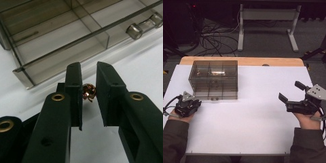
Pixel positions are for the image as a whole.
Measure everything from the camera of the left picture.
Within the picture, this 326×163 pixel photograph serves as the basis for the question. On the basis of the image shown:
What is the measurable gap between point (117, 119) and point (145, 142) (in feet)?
0.097

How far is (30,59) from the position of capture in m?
0.137

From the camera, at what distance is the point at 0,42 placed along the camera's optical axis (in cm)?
13.3

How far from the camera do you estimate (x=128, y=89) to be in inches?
4.80

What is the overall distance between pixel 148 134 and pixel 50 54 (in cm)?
7.4

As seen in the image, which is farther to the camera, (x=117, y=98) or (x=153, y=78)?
(x=153, y=78)

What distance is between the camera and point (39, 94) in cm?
12.1

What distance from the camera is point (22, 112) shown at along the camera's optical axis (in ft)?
0.376

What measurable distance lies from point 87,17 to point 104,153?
0.381 ft

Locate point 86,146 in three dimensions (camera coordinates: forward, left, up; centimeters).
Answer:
(10.2, -0.3, -4.5)

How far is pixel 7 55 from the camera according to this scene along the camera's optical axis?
0.141 metres

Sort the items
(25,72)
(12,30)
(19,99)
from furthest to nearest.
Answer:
(12,30)
(19,99)
(25,72)

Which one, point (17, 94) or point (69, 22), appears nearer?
point (17, 94)

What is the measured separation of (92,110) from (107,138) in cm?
2.3

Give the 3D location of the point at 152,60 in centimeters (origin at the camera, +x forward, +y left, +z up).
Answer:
(13.4, -6.4, 1.9)

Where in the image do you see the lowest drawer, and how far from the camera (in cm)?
(70, 47), 10.4 cm

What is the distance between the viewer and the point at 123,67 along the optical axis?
132 millimetres

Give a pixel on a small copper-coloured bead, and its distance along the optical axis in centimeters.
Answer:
(88, 92), 9.8 centimeters

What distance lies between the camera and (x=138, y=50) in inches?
5.51
